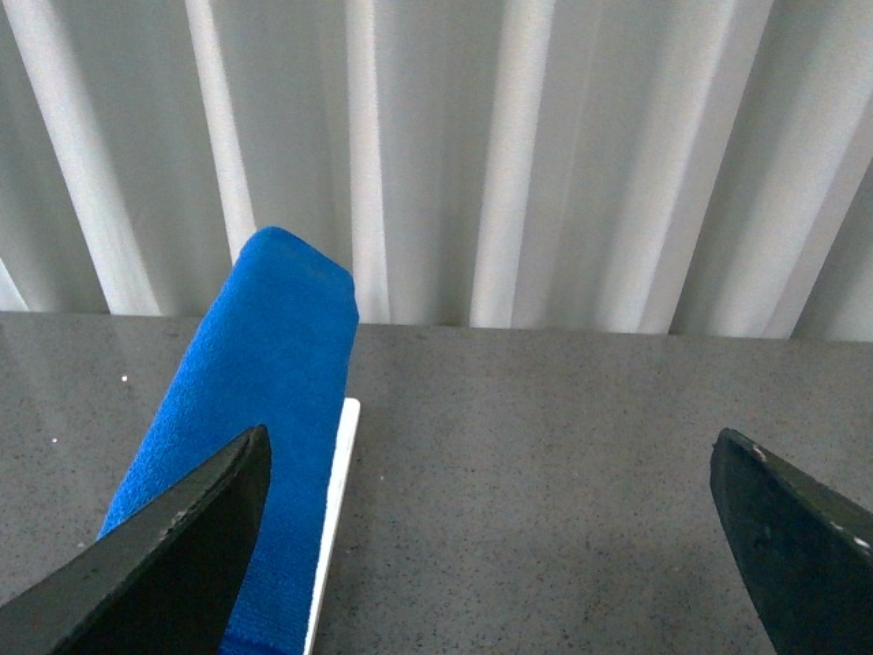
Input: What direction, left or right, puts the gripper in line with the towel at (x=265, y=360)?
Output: left
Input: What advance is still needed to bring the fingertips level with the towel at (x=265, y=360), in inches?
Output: 8.0 inches
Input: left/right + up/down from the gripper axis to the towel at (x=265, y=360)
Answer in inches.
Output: 4.4 inches to the left, 4.3 inches down
